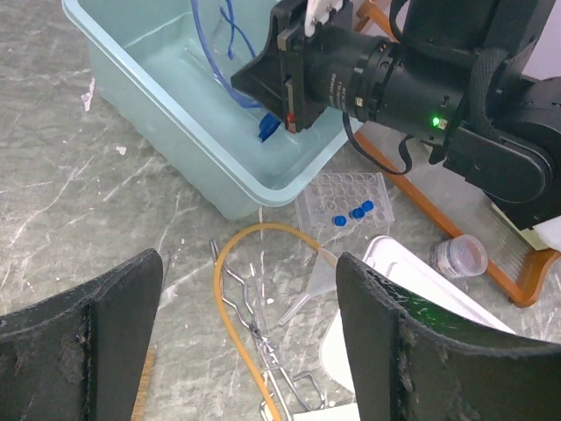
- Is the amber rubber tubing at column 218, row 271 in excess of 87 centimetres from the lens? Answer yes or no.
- no
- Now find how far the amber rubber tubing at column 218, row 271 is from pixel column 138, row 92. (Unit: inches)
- 8.4 inches
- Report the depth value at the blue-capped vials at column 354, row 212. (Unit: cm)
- 45.9 centimetres
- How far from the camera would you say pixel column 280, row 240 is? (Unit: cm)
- 49.7 centimetres
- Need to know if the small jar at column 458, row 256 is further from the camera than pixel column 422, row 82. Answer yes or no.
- yes
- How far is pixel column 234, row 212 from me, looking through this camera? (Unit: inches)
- 17.2 inches
